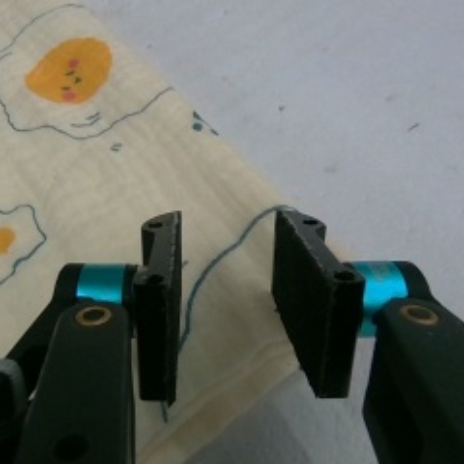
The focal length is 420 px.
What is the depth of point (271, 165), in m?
0.14
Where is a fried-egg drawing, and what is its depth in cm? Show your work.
Pixel: (66, 82)
Endpoints: (17, 129), (113, 43)
Size in pixels = sqrt((113 - 17)^2 + (129 - 43)^2) = 129 px
Actual size: about 5.6 cm
Distance = focal length * actual size / size in pixels = 420 * 5.6 / 129 = 18.2 cm
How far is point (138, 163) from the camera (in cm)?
14.8
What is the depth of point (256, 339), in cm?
11.1
